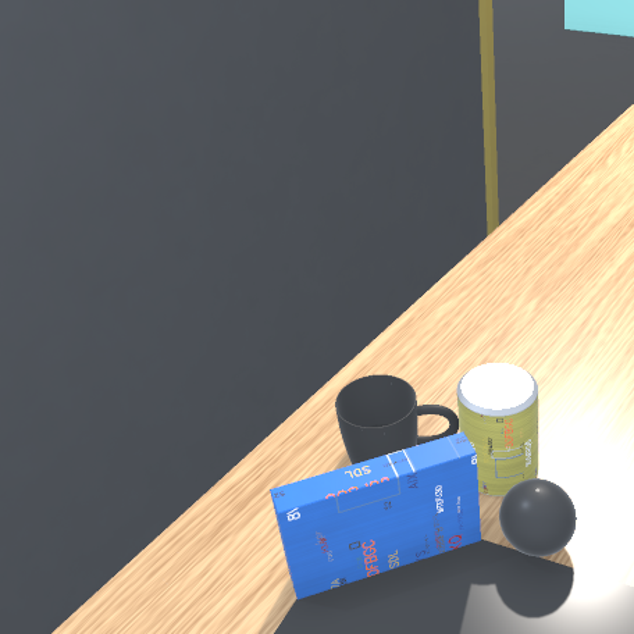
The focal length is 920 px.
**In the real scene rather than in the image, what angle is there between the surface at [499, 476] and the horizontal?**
roughly 90 degrees

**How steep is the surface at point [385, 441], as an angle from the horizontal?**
roughly 88 degrees

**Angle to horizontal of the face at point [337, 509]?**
roughly 90 degrees

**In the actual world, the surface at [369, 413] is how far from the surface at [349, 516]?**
roughly 8 inches

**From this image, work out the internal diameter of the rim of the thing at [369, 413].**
roughly 3 inches

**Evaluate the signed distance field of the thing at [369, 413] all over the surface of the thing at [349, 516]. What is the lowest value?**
roughly 3 inches

